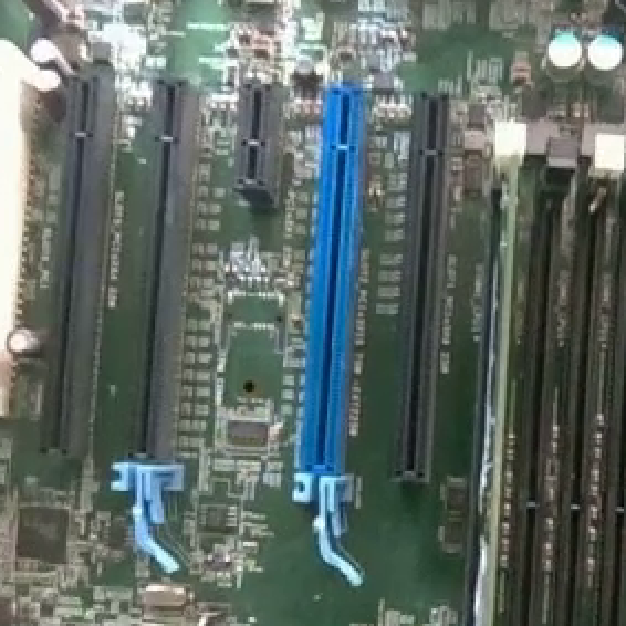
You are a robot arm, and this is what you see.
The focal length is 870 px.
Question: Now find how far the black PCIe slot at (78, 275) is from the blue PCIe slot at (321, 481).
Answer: approximately 76 mm

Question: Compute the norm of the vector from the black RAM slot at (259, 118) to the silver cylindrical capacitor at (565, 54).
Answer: approximately 73 mm

